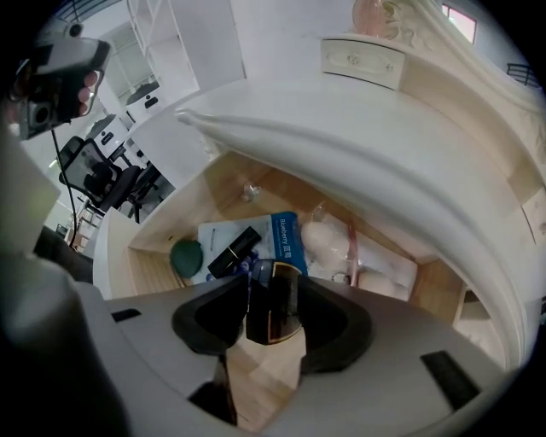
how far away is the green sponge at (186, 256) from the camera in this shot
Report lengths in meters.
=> 0.152 m.
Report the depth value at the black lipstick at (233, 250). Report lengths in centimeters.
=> 14.4 cm.
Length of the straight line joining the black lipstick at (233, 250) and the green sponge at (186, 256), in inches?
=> 2.9 in.
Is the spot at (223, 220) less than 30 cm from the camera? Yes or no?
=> Yes.
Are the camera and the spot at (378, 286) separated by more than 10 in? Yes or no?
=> No.
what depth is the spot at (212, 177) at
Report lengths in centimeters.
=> 15.4 cm.
